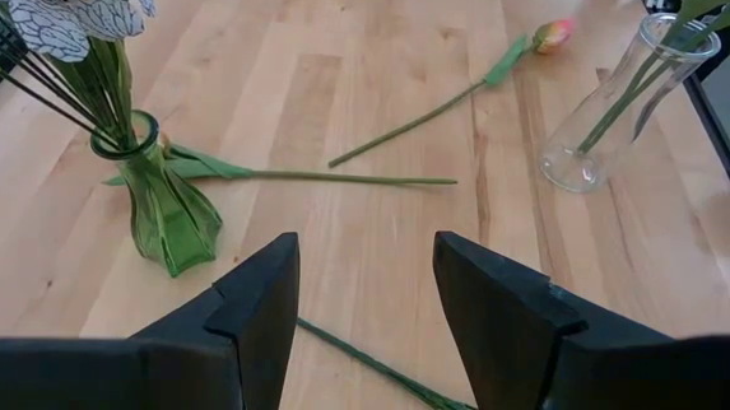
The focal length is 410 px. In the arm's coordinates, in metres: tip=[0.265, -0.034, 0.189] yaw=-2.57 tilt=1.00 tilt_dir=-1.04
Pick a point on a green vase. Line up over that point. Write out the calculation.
Green vase: pixel (166, 212)
Spot straight below the gripper: (325, 399)
Error right in the image ≈ -0.109 m
Error up in the image ≈ 0.099 m
Image right, in the arm's axes = (cos(yaw), sin(yaw)) = (cos(-2.57), sin(-2.57)) = (-0.841, -0.541)
Image up, in the arm's axes = (-sin(yaw), cos(yaw)) = (0.541, -0.841)
Move = error right · image right + error up · image up = -0.109 · (-0.841, -0.541) + 0.099 · (0.541, -0.841) = (0.145, -0.024) m
New position = tip + move = (0.265, -0.034) + (0.145, -0.024) = (0.410, -0.058) m
Length of the move = √(0.145² + (-0.024)²) = 0.147 m
Already lined up (within 0.02 m)? 0.147 ≥ 0.02, so no
